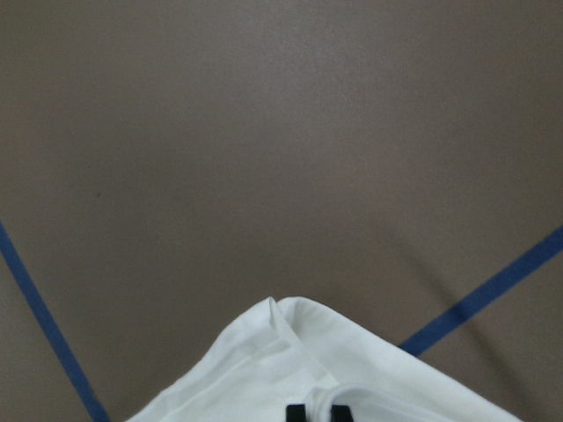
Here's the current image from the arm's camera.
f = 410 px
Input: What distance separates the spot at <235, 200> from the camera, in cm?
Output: 24.6 centimetres.
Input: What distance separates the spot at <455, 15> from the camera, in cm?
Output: 24.0 centimetres.
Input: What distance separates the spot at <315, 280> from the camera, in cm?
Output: 22.9 centimetres.
